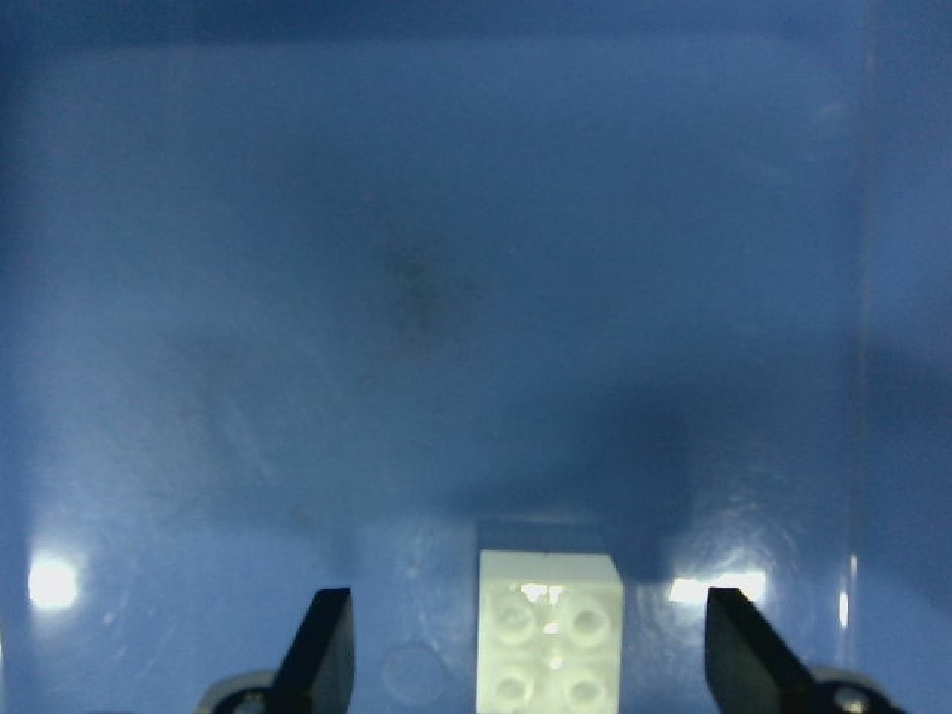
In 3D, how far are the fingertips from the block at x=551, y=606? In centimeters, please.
0.7
